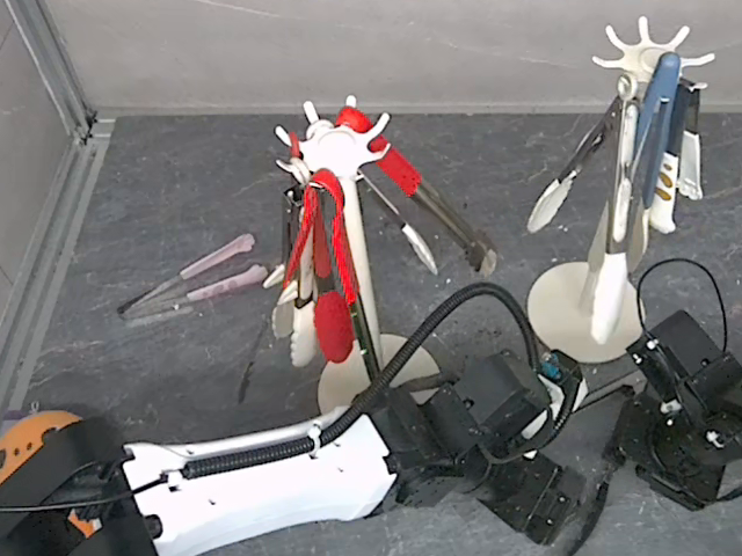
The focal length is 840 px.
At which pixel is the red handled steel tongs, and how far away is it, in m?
(473, 248), 0.853 m
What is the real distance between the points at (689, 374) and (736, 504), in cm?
27.5
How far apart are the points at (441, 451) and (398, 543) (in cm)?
30.4
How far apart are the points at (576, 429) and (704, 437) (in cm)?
28.3
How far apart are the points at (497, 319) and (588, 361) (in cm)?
11.7
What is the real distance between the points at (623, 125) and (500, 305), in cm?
18.2
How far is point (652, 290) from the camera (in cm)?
104.4
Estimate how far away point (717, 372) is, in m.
0.696
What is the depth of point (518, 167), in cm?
117.0
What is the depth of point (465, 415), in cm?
63.7
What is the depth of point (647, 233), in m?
0.808
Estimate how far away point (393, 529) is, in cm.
85.9
